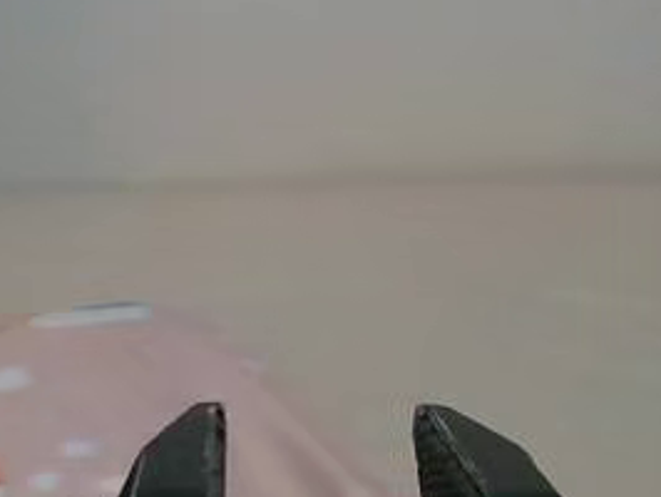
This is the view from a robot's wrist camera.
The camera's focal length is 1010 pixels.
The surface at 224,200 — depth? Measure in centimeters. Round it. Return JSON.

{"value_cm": 94}

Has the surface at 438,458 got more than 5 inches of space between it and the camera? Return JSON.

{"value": false}

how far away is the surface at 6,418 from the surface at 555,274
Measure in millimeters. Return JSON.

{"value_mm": 554}

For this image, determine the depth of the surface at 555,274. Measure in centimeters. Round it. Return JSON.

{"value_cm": 87}

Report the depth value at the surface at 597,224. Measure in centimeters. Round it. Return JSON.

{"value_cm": 95}

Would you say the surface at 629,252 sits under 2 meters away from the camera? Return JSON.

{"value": true}

